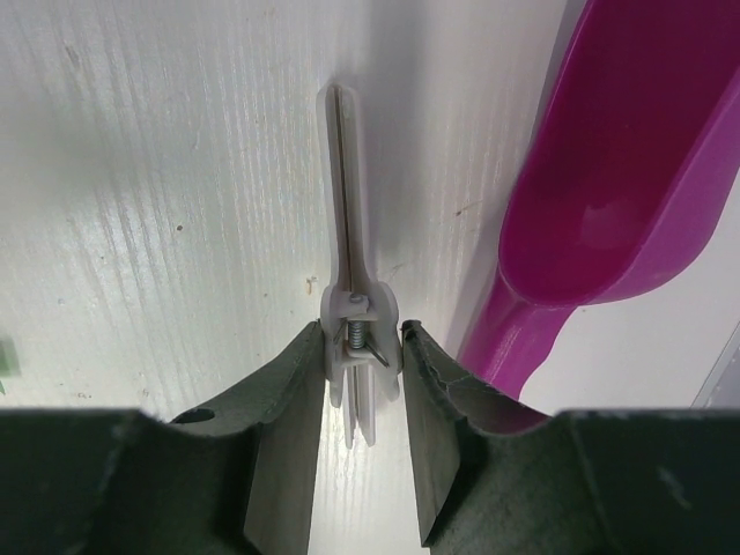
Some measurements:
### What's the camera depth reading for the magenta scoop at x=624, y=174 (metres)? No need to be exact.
0.12

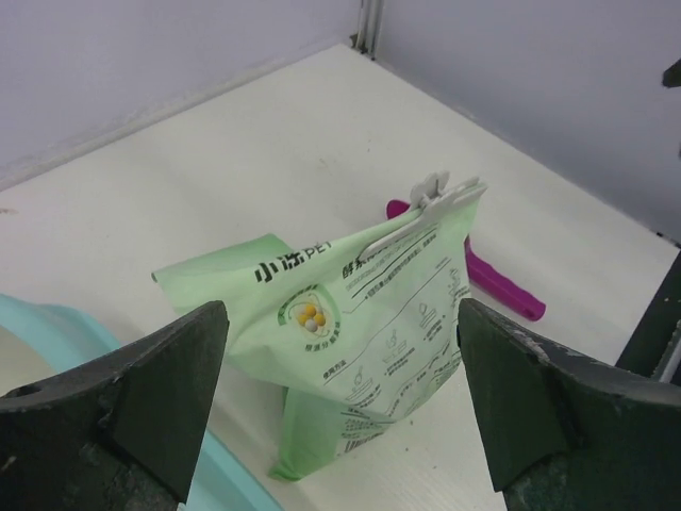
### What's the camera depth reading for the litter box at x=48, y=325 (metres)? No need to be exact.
0.30

